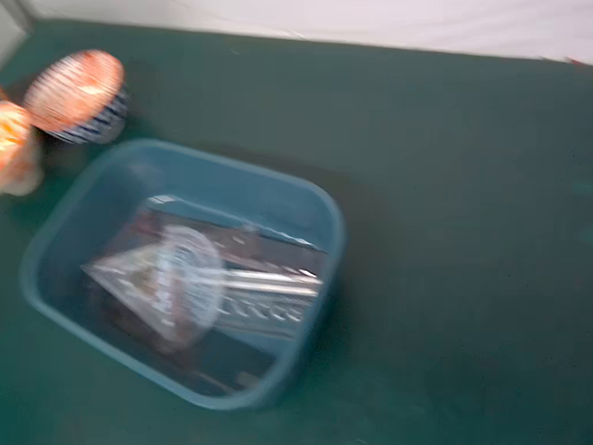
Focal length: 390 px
Say the depth of point (96,9).
[1] 32 centimeters
[2] 63 centimeters

[2] 63 centimeters

I want the one farther from the camera, point (336,74) or point (288,427).
[1] point (336,74)
[2] point (288,427)

[1] point (336,74)

Give the 3D distance separating point (278,295) and point (515,411).
[1] 78 centimeters
[2] 18 centimeters
[3] 48 centimeters
[4] 30 centimeters

[2] 18 centimeters

